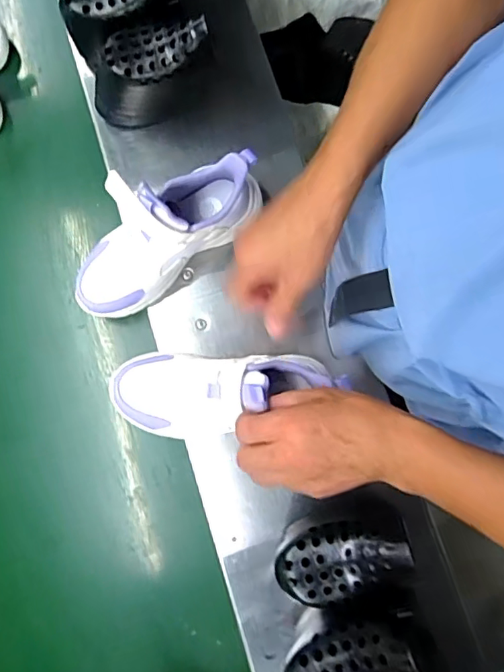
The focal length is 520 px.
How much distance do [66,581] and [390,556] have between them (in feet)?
1.281

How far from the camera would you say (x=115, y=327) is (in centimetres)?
63.4

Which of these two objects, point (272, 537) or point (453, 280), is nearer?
point (453, 280)

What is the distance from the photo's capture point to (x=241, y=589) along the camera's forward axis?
1.932 ft

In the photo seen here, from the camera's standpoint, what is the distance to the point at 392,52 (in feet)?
1.186

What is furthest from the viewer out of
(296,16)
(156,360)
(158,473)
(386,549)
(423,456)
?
(296,16)

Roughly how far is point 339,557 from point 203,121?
512 millimetres

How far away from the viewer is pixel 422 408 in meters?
0.505

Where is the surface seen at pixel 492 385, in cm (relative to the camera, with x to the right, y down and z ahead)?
(15.1, 3.0, 34.5)

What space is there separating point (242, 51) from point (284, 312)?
364 mm

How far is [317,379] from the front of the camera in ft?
1.671

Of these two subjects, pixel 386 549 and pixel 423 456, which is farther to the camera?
pixel 386 549

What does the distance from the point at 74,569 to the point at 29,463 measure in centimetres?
13.5

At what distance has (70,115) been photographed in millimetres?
666

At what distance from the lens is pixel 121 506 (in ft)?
2.064

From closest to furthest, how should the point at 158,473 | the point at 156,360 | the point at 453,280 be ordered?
the point at 453,280
the point at 156,360
the point at 158,473

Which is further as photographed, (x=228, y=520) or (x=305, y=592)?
(x=228, y=520)

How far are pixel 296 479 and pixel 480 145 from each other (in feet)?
0.915

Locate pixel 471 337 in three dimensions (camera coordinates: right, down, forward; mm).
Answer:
(133, -1, 330)

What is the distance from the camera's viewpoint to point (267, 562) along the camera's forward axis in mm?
594

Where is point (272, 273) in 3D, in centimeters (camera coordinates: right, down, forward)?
(1.6, -5.5, 43.6)

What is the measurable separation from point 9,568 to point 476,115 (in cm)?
66.5

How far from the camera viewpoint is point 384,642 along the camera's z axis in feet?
1.444
